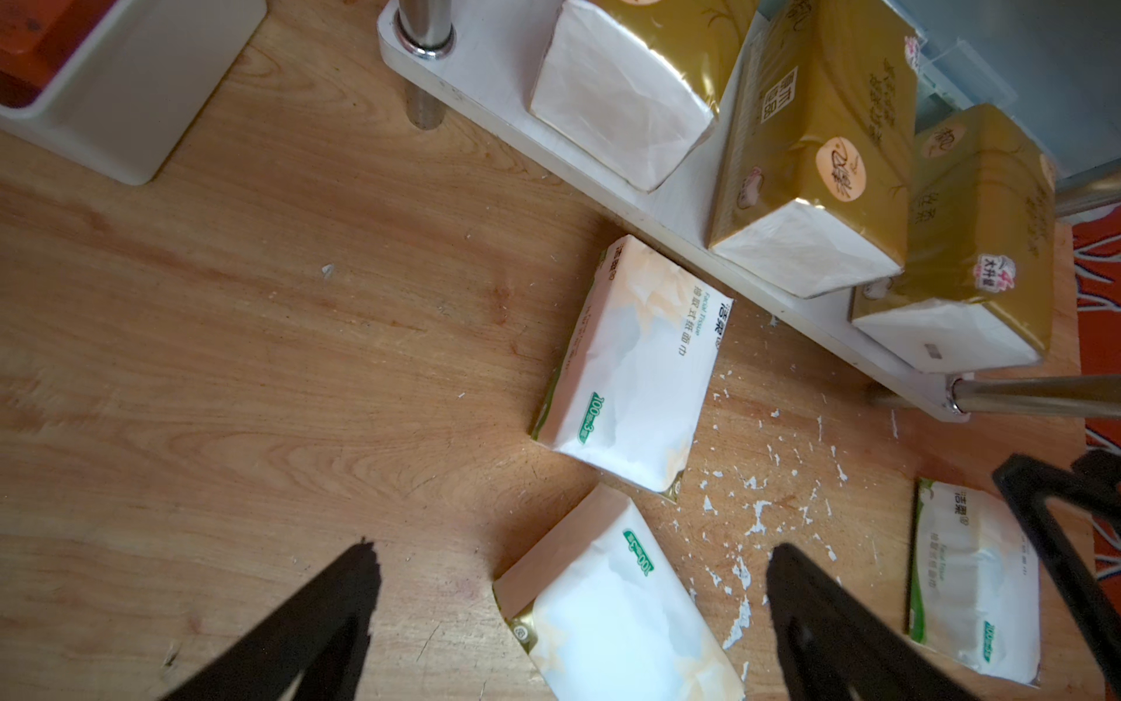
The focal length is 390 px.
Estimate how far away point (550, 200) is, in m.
0.291
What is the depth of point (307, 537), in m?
0.213
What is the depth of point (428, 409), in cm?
24.3
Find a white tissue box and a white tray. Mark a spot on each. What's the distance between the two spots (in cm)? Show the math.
White tissue box: pixel (601, 614), depth ≈ 20.9 cm
White tray: pixel (480, 81), depth ≈ 21.3 cm
Difference in the image plane ≈ 27.6 cm
Depth difference = 21.3 − 20.9 = 0.4 cm
Straight-line distance = √(difference in the image plane² + depth difference²) = √(27.6² + 0.4²) = 27.6 cm
